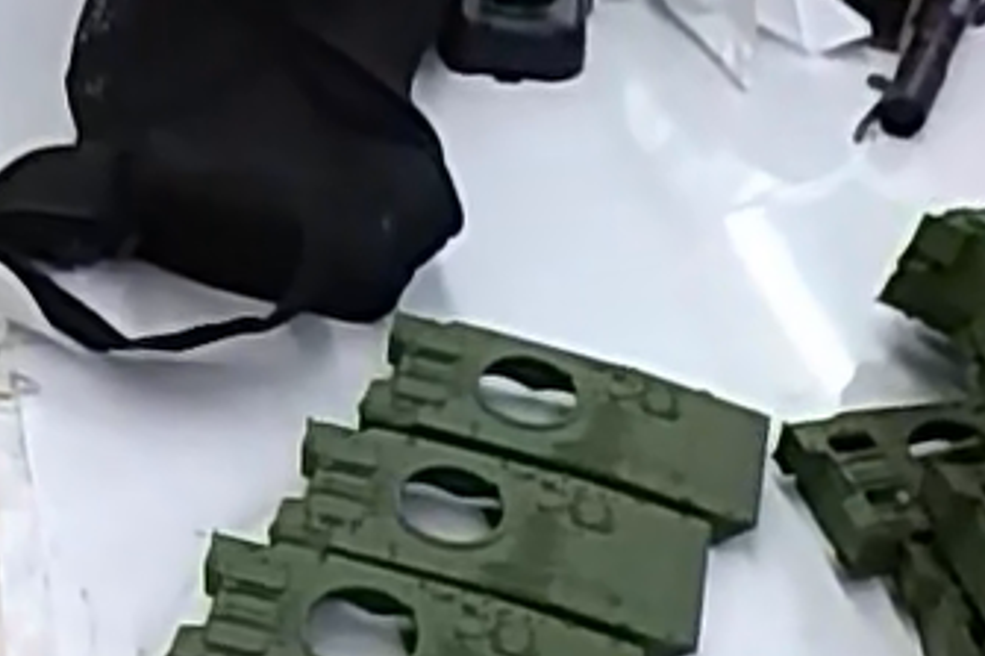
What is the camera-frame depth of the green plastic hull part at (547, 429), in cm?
46.2
